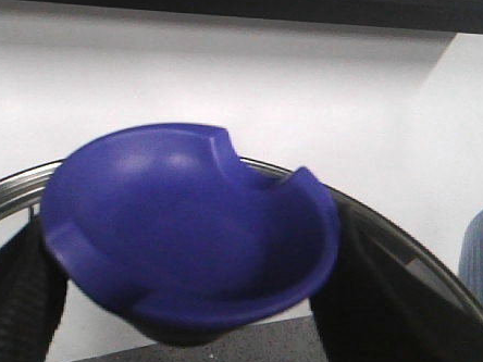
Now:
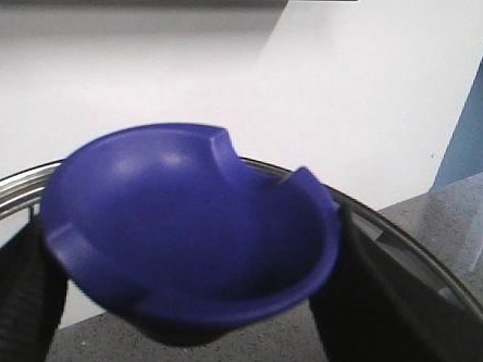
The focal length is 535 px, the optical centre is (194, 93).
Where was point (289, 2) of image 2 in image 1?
[459, 35]
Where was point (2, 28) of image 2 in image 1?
[176, 44]
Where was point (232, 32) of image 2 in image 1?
[393, 61]
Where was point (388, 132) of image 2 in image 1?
out of view
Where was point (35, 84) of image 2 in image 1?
[197, 98]
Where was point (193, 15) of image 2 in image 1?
[354, 42]
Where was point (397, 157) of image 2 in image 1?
out of view
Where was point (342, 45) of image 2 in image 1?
out of view
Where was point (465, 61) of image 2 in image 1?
out of view
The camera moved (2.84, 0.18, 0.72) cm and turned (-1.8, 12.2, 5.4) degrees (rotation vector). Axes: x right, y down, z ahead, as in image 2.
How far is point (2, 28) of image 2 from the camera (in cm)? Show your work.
In image 1: (176, 44)
Lens distortion: small
Corrected for the turn = (176, 44) rotated by (1.8, -12.2, -5.4) degrees = (54, 33)
Parallax in x = 54 - 2 = 52 px
Pixels from centre = 54 - 194 = -140 px
Depth = (focal length × move right - pixels from centre × move ahead) / parallax = (535 × 2.84 - (-140) × 0.72) / 52 = (1519.4 - (-100.8)) / 52 = 1620.2 / 52 = 31.2 cm
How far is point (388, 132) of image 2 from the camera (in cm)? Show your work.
In image 1: out of view, so can't triangulate
Depth ≈ 64.9 cm
